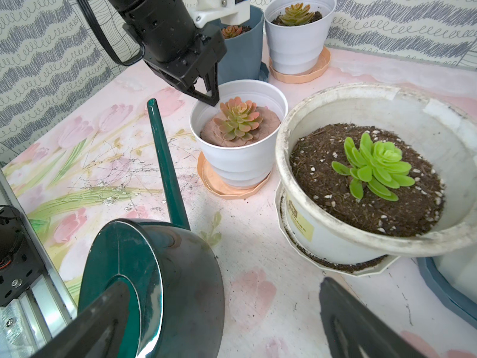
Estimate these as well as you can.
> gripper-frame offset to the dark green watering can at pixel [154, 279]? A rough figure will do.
left 51 millimeters, down 44 millimeters, forward 39 millimeters
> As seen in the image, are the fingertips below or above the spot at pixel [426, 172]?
below
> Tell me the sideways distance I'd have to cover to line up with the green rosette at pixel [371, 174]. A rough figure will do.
right 135 millimeters
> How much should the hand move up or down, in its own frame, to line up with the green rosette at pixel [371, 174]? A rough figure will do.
up 7 millimeters
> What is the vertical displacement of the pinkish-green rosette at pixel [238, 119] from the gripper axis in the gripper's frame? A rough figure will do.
up 30 millimeters
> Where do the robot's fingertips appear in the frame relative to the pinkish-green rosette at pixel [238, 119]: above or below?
below
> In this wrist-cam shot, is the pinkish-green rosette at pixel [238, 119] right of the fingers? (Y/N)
Y
